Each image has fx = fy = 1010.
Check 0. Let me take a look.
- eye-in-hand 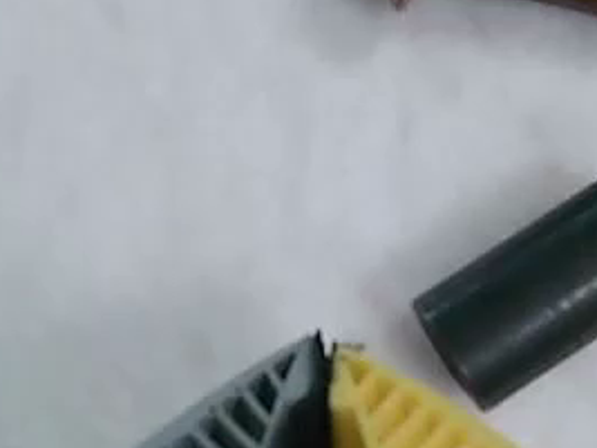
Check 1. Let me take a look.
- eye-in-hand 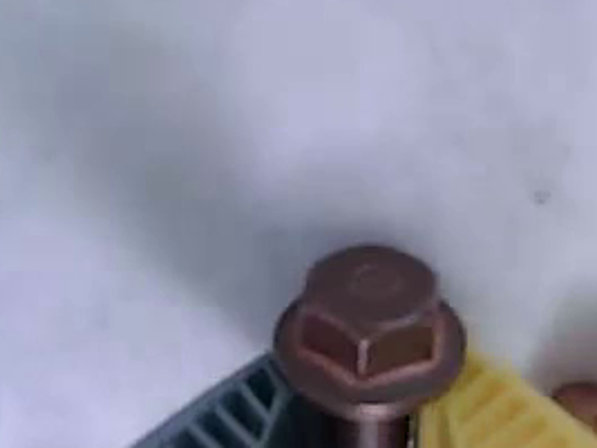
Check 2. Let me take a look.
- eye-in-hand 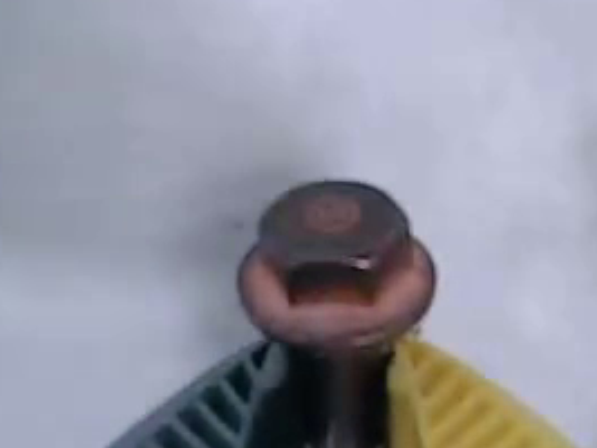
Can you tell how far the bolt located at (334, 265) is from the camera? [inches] 4.2 inches.
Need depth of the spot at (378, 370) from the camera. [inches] 4.6 inches.
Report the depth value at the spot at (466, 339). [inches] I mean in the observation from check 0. 5.4 inches.
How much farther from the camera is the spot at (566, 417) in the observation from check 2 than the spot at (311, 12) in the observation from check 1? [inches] 1.7 inches.
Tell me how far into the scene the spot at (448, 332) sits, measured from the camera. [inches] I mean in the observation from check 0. 5.5 inches.
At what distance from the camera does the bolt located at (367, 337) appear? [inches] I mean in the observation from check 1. 3.9 inches.
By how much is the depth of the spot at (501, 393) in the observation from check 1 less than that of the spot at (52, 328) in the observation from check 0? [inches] 1.9 inches.
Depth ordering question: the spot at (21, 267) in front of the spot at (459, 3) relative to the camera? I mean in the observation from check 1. No.
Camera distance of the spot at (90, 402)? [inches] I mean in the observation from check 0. 6.0 inches.
